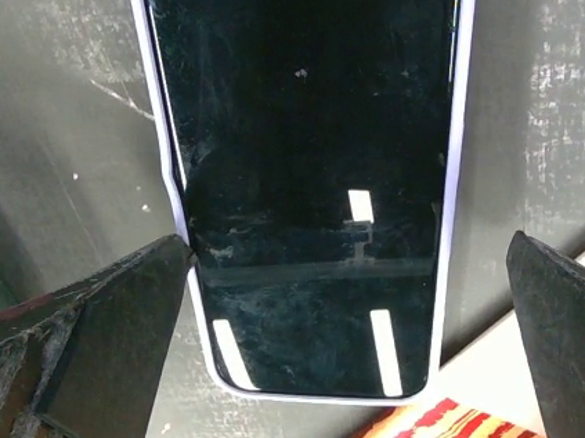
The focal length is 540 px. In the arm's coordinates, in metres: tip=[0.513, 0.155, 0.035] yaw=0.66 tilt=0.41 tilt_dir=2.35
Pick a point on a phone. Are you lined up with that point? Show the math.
Phone: at (303, 28)
Going straight down, the gripper lands at: (347, 242)
Error right in the image ≈ -0.010 m
Error up in the image ≈ 0.060 m
Image right, in the arm's axes = (cos(yaw), sin(yaw)) = (cos(0.66), sin(0.66)) = (0.790, 0.613)
Image up, in the arm's axes = (-sin(yaw), cos(yaw)) = (-0.613, 0.790)
Move = error right * image right + error up * image up = -0.010 * (0.790, 0.613) + 0.060 * (-0.613, 0.790) = (-0.045, 0.041) m
Goal = tip + move = (0.513, 0.155) + (-0.045, 0.041) = (0.468, 0.196) m
Distance to move = sqrt((-0.045)^2 + 0.041^2) = 0.061 m
Lined up (within 0.02 m)? 0.061 >= 0.02, so no
